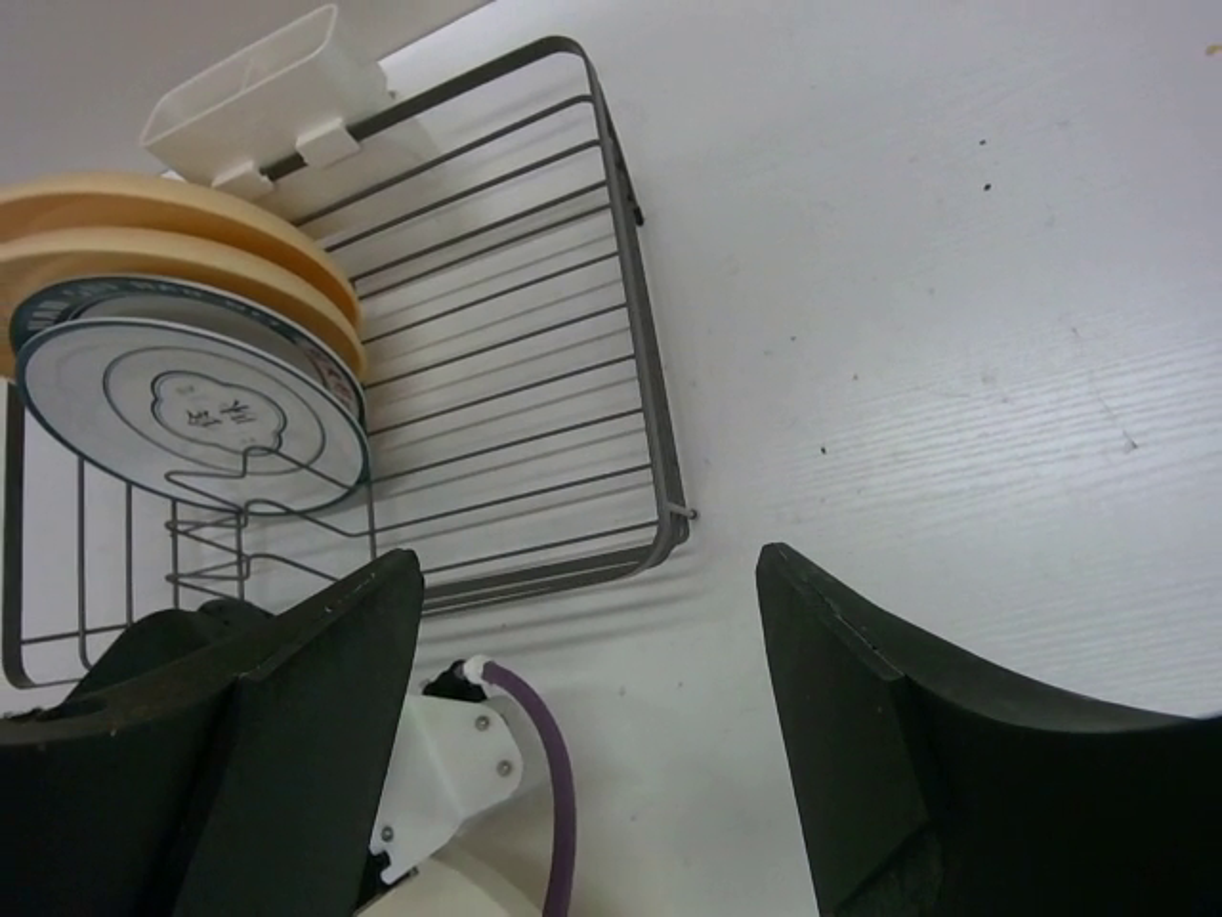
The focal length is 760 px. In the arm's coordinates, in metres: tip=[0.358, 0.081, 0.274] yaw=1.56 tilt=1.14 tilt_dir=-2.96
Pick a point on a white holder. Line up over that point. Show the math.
White holder: pixel (287, 94)
Spot straight below the gripper: (800, 604)
Offset right in the image ≈ -0.201 m
Offset up in the image ≈ 0.241 m
Image right, in the arm's axes = (cos(yaw), sin(yaw)) = (cos(1.56), sin(1.56)) = (0.011, 1.000)
Image up, in the arm's axes = (-sin(yaw), cos(yaw)) = (-1.000, 0.011)
Move = offset right × image right + offset up × image up = -0.201 × (0.011, 1.000) + 0.241 × (-1.000, 0.011) = (-0.243, -0.198) m
Target = tip + move = (0.358, 0.081) + (-0.243, -0.198) = (0.115, -0.117) m
Distance to move = √((-0.243)² + (-0.198)²) = 0.313 m
Already lined up (within 0.02 m)? 0.313 ≥ 0.02, so no
